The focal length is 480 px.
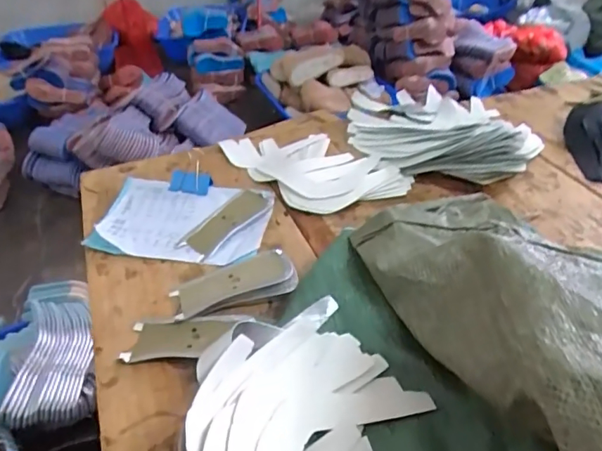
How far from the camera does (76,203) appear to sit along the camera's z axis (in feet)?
5.905

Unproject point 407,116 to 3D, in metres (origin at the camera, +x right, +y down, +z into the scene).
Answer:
(0.169, -0.173, 0.766)

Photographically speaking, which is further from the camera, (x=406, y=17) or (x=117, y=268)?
(x=406, y=17)

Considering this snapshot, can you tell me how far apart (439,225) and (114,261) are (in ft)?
1.112

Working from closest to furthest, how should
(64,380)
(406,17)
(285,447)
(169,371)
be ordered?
1. (285,447)
2. (169,371)
3. (64,380)
4. (406,17)

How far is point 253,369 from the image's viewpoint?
1.230ft

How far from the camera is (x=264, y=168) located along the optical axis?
2.181 feet

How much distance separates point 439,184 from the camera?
25.09 inches

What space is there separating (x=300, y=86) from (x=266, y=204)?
62.01 inches

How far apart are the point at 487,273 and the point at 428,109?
52.7cm

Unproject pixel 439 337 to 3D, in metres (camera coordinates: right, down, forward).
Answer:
(0.106, 0.085, 0.367)

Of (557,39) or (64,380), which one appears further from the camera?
(557,39)

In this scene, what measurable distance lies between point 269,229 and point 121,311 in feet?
0.604

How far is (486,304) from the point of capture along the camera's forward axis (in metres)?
0.317

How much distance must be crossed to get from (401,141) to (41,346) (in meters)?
0.706

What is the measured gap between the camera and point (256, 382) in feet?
1.197

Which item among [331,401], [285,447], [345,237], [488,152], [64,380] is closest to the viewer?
[285,447]

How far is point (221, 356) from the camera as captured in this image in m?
0.373

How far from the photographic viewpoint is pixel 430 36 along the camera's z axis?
6.979 feet

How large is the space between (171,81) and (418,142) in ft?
4.627

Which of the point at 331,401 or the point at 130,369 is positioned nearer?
the point at 331,401

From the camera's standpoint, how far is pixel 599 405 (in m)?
0.221

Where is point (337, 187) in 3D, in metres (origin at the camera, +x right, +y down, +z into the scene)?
(0.045, -0.047, 0.603)
